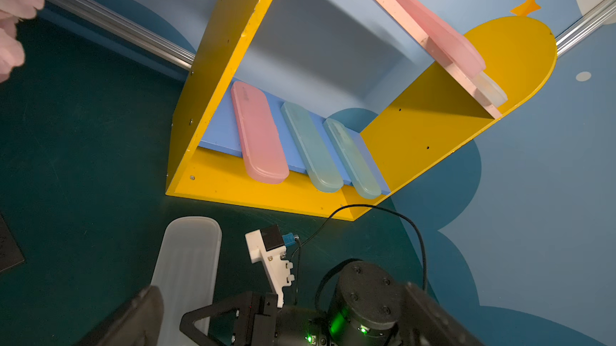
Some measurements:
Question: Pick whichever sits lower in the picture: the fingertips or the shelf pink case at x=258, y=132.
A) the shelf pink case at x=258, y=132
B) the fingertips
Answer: B

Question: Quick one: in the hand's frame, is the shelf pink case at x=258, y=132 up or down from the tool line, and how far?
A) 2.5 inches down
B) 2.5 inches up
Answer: A

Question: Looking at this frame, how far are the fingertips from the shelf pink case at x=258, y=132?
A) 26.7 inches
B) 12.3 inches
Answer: B

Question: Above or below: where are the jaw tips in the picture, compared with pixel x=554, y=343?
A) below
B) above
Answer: B

